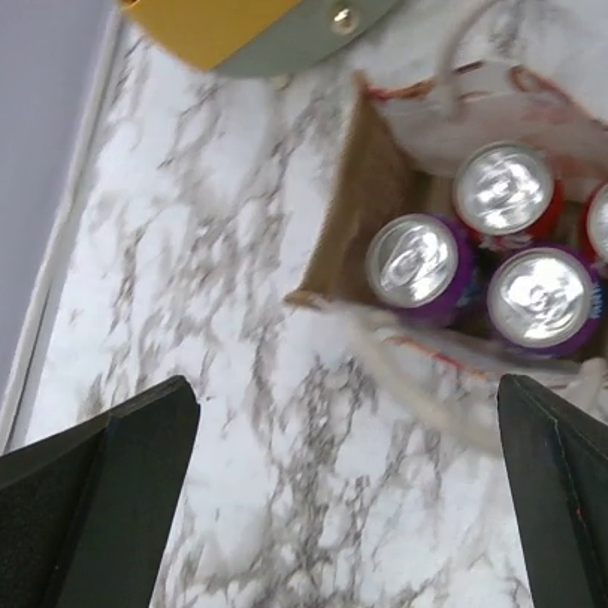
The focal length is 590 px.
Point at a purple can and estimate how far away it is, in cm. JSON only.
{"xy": [420, 259], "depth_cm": 34.3}
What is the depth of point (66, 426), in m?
0.56
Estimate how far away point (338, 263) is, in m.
0.34
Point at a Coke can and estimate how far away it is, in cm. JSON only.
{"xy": [507, 191], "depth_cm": 32.8}
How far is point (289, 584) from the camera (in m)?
0.47
